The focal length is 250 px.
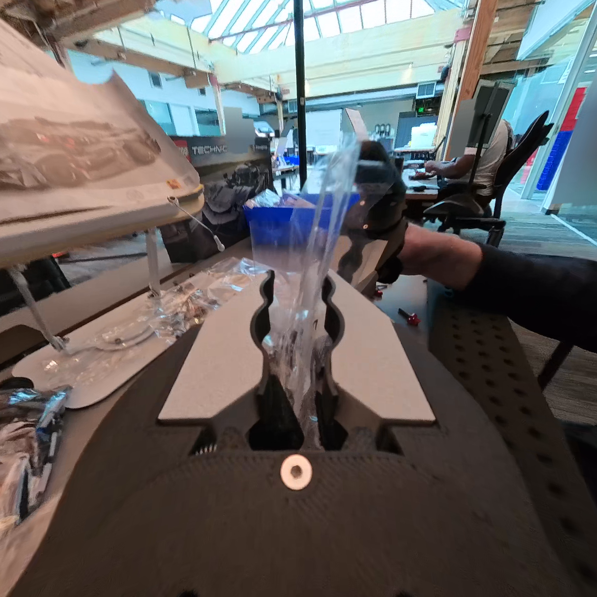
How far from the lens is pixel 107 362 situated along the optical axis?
1.048 feet

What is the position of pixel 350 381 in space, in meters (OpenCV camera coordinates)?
(0.015, 0.024, 0.072)

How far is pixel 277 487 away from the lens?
0.047 meters

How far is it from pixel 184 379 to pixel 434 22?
23.899 ft

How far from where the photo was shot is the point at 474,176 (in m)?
1.588

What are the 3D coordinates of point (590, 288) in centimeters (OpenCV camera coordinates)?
(37.1, -1.3, 31.7)

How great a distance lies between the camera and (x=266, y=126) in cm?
341.0

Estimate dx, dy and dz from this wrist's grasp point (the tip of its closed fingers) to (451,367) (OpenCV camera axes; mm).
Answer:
(161, 89, 112)

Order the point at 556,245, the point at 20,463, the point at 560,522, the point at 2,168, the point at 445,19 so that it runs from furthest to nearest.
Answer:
1. the point at 445,19
2. the point at 556,245
3. the point at 2,168
4. the point at 20,463
5. the point at 560,522

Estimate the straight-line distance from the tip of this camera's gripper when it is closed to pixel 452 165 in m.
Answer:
2.179

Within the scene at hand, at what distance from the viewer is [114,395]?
11.13 inches

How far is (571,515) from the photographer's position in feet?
0.524

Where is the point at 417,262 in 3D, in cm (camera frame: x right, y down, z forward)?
(16.5, -4.9, 34.8)

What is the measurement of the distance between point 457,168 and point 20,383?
2.275 meters

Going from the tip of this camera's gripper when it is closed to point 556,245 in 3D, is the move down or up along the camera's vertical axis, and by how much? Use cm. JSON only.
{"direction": "up", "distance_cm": 50.2}

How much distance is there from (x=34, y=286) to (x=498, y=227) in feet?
5.146

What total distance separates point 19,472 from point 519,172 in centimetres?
641.8

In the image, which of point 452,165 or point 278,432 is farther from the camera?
point 452,165

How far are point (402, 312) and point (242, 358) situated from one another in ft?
1.166

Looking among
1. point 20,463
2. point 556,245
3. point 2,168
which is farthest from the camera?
point 556,245

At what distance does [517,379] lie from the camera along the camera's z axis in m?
0.253

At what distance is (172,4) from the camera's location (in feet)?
10.613

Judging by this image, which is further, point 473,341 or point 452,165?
point 452,165

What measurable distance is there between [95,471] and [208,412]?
0.024 m

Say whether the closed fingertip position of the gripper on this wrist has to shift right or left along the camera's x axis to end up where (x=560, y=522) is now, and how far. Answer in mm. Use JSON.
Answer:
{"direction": "right", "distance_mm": 164}

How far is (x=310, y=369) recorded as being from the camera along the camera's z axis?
153 millimetres
